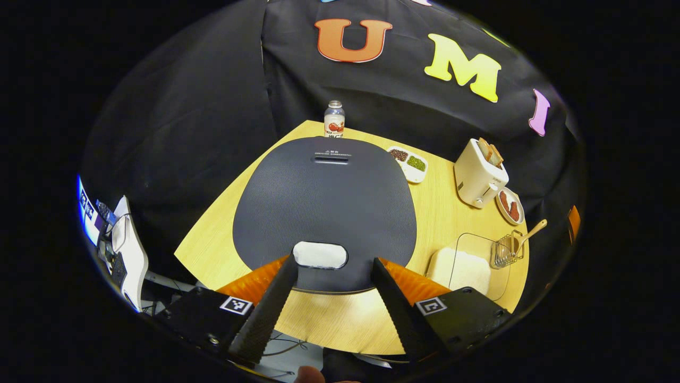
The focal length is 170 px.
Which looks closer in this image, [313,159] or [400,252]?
[400,252]

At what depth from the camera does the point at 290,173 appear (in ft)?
0.675

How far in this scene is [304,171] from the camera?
20.9 cm

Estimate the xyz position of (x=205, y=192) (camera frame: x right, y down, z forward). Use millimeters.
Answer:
(-693, -5, 689)

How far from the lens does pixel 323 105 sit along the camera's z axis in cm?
65.3

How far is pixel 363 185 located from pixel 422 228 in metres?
0.251

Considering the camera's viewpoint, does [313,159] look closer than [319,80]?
Yes

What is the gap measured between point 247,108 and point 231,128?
130 mm

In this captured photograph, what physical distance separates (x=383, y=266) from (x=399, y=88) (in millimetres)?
680

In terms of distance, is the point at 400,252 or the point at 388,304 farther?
the point at 400,252

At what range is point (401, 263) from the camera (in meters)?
0.143

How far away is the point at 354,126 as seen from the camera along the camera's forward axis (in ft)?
2.268

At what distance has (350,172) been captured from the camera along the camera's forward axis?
0.689 feet

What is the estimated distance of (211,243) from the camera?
0.298m

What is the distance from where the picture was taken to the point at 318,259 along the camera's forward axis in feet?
0.474

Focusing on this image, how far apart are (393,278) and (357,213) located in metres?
0.087

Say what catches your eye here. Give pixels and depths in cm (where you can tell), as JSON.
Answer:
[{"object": "closed rice cooker", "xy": [324, 207], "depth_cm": 17.8}, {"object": "white release button", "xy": [320, 255], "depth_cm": 14.7}, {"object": "wire chopstick holder", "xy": [502, 254]}, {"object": "wooden spoon", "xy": [526, 236]}]

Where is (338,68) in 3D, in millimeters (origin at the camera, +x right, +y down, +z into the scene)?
(-1, -568, 509)
